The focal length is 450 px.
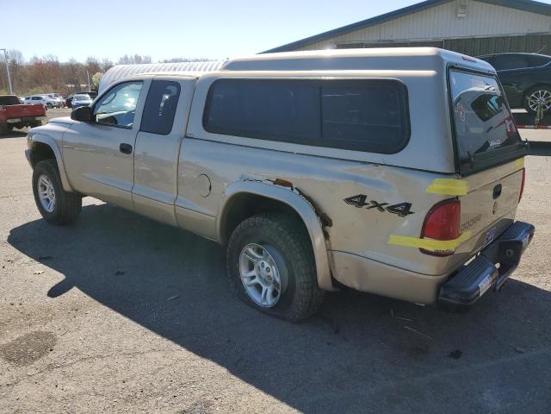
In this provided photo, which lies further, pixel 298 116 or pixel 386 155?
pixel 298 116

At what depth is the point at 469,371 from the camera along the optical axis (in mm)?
2893

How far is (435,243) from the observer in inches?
102

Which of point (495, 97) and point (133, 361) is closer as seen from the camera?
point (133, 361)

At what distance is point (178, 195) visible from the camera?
159 inches

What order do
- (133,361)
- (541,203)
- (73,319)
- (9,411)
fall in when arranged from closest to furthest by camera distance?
(9,411) → (133,361) → (73,319) → (541,203)

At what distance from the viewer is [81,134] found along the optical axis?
4980mm

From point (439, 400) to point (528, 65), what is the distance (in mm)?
11137

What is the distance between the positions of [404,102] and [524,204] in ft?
15.7

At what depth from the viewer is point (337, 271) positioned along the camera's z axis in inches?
121

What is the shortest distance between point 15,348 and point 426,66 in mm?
3333

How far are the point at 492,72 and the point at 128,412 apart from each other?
12.0ft

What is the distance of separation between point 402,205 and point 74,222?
4.72m

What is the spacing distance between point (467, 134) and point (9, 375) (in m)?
3.28

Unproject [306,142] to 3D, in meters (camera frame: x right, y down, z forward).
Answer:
(0.21, -0.45, 3.15)

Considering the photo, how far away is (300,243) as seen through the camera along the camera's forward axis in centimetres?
324

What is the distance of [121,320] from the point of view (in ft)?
11.5

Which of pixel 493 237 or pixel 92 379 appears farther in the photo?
pixel 493 237

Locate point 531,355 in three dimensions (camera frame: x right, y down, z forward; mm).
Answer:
(1749, 1014, 3055)

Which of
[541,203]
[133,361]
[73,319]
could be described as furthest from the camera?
[541,203]

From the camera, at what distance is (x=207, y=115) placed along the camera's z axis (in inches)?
150

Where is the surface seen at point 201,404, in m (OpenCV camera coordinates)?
(-0.43, 1.14, 2.59)

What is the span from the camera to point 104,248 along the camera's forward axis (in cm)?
503
